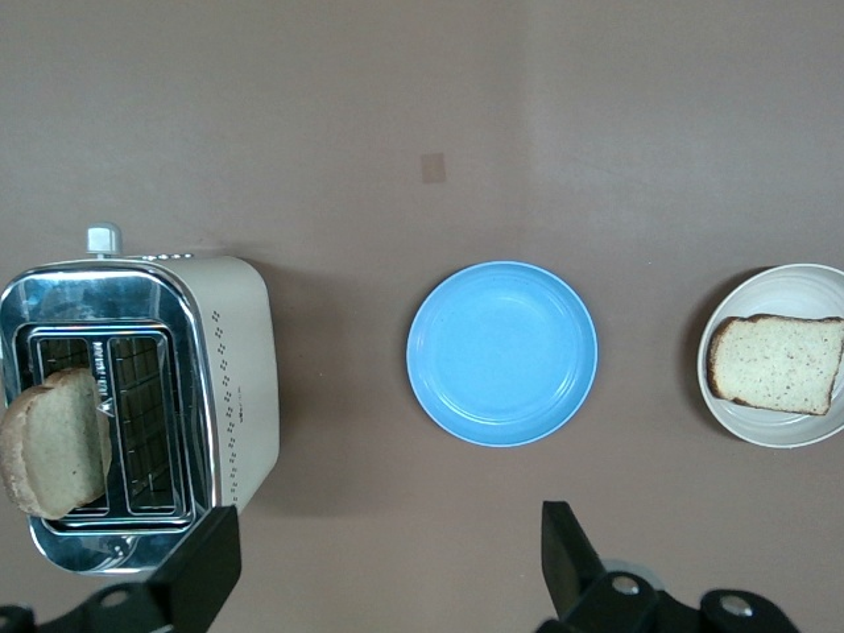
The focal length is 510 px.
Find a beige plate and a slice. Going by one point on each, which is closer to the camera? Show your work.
Beige plate: at (791, 431), depth ≈ 54.9 cm
Slice: at (54, 442), depth ≈ 36.4 cm
Compare the depths: 36.4 < 54.9
Closer: slice
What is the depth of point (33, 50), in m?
0.507
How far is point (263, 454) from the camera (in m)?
0.497
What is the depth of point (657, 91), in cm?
51.1
